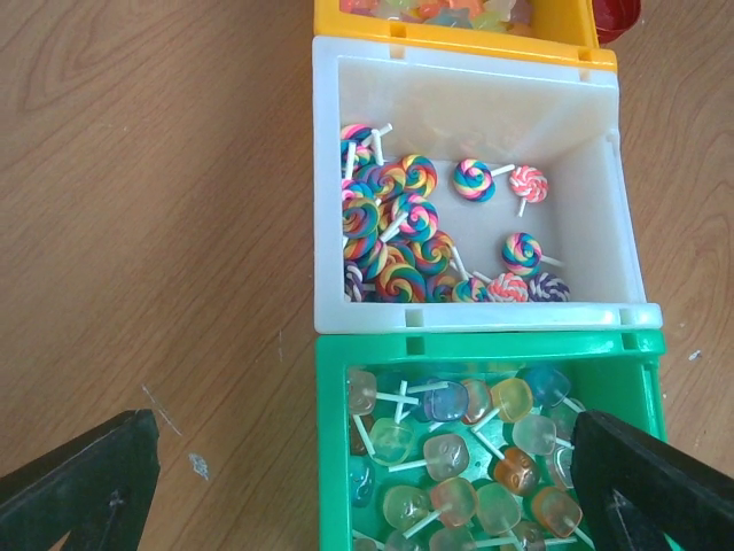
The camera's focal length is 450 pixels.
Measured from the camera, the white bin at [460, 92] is 207 mm away.
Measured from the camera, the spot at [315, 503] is 213 mm away.
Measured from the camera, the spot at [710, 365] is 276 mm away.
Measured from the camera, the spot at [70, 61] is 238 mm away.
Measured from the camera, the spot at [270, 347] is 225 mm away.
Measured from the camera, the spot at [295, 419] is 220 mm away.
